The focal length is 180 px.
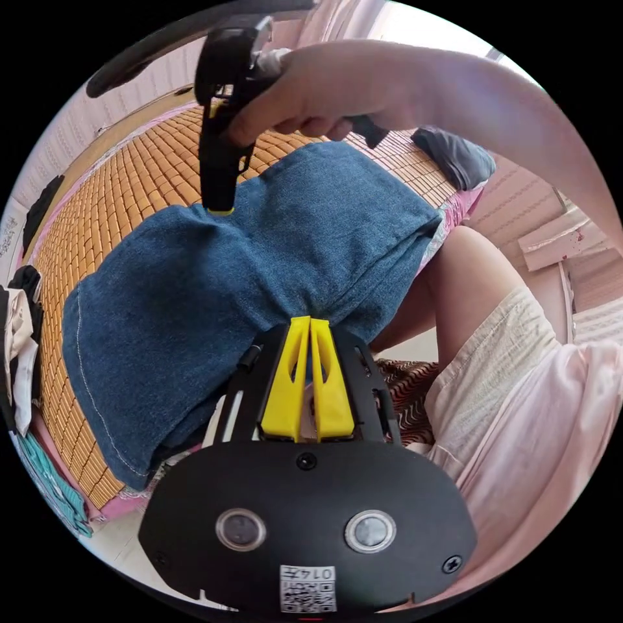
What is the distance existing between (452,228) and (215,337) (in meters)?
0.693

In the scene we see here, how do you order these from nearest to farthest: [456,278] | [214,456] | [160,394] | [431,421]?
[214,456] < [160,394] < [431,421] < [456,278]

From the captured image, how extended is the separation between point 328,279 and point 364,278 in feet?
0.194

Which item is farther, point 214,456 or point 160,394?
point 160,394

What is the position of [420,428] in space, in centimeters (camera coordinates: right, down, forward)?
(22.7, 23.6, 30.4)

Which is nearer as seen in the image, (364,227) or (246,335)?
(246,335)

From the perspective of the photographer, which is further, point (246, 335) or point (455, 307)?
point (455, 307)

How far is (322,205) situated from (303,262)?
0.414 ft

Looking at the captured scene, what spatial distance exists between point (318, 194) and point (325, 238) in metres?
0.103

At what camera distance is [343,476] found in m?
0.042

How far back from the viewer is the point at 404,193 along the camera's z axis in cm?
32.8

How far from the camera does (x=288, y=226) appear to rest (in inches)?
10.69

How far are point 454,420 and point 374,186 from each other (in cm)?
47.0

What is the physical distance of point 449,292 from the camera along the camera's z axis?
0.366m

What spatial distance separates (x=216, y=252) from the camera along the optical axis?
0.241 metres

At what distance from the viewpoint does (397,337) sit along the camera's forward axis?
2.476 ft

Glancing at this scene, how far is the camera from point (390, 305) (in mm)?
281

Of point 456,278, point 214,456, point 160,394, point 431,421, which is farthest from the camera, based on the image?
point 456,278

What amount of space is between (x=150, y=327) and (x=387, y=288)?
14.66 inches

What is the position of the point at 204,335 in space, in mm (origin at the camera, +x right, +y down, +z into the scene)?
(-142, 24, 212)

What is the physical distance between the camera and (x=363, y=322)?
0.275 meters

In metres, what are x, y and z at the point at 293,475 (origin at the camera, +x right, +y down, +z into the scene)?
(-0.006, 0.047, 0.042)

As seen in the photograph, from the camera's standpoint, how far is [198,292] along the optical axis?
0.728ft
